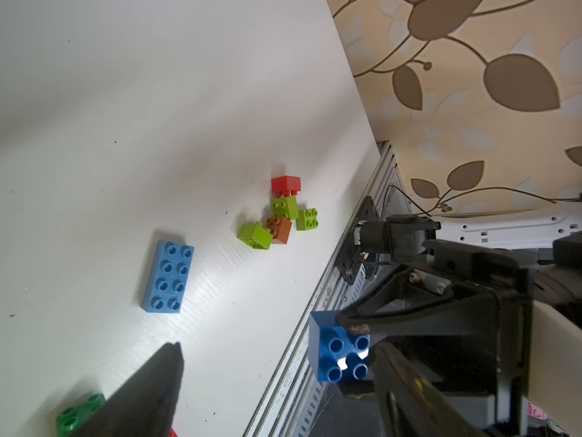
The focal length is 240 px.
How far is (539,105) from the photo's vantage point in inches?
20.26

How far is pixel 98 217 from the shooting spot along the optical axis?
206 mm

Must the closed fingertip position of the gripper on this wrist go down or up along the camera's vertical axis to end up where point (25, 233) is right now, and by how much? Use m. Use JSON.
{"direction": "up", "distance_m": 0.039}

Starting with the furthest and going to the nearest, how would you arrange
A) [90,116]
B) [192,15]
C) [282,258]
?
1. [282,258]
2. [192,15]
3. [90,116]

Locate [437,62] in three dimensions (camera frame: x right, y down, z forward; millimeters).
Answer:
(316, -317, 547)

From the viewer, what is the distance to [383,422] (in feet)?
0.296

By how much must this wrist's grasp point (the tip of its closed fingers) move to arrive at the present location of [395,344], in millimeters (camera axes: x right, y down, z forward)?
(70, 24, 62)

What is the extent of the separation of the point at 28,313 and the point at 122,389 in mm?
185

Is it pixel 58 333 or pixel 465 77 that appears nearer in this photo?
pixel 58 333

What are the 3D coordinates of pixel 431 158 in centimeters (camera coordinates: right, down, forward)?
(37.9, -15.2, 68.3)

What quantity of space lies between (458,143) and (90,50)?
2.391ft

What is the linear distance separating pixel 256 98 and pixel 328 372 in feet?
1.073

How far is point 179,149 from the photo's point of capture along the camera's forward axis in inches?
10.32

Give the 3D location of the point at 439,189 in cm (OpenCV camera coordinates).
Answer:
(42.9, -7.7, 73.0)

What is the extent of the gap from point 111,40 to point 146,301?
0.759 feet

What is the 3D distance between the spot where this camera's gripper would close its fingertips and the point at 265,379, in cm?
29.3

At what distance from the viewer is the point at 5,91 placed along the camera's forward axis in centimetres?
16.8

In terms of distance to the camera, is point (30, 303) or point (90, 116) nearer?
point (30, 303)

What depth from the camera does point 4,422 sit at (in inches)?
6.38

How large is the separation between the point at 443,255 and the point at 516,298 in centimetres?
4.0

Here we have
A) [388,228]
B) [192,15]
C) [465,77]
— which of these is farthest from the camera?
[465,77]

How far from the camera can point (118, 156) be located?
0.717 feet

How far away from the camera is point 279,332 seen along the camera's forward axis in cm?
36.1

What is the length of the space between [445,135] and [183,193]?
2.115 feet

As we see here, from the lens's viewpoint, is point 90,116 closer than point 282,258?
Yes

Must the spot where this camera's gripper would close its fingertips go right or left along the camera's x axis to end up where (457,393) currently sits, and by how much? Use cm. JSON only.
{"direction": "right", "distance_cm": 9.4}

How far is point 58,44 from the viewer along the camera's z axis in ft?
0.624
